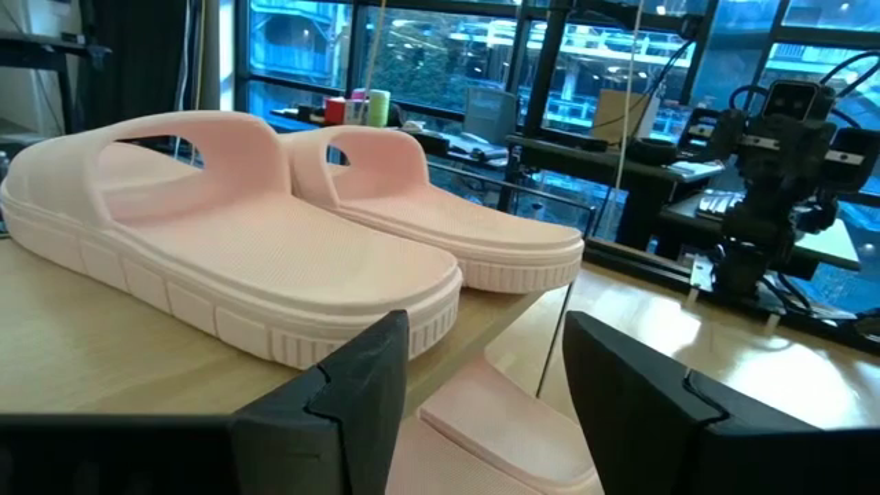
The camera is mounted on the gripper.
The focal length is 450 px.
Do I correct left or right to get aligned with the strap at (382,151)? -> left
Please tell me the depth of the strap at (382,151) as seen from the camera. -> 30 centimeters
